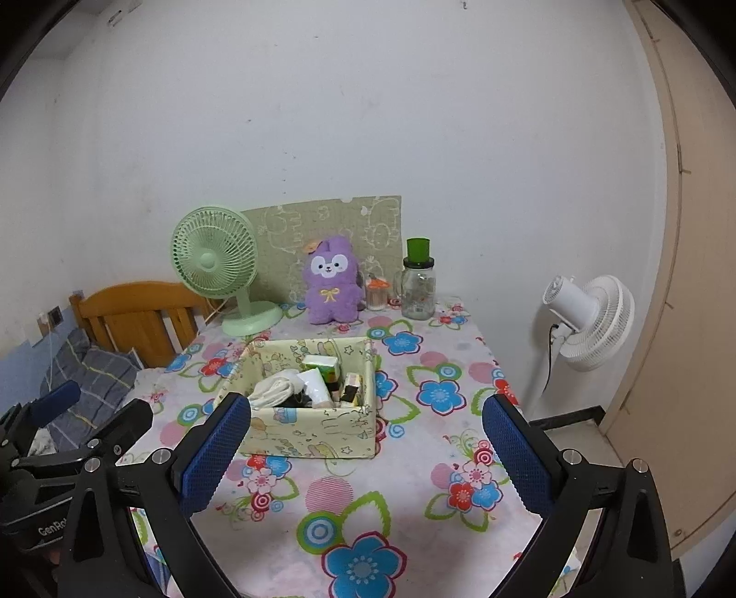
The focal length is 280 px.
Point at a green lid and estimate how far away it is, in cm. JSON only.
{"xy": [418, 250], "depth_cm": 61.1}
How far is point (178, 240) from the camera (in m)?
0.513
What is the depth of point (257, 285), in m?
0.807
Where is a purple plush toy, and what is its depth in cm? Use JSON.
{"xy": [330, 282], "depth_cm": 66.9}
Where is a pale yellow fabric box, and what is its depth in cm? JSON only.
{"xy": [313, 428], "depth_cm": 30.4}
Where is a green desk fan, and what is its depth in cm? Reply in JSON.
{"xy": [215, 267], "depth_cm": 54.0}
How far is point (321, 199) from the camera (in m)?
0.696
